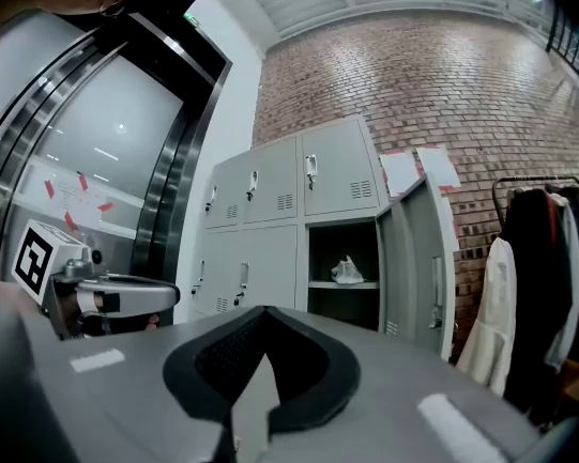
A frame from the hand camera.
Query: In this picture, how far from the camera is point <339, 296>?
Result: 79.8 cm
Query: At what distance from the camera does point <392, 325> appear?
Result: 37.5 cm
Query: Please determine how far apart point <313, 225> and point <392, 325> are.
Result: 40.5 cm
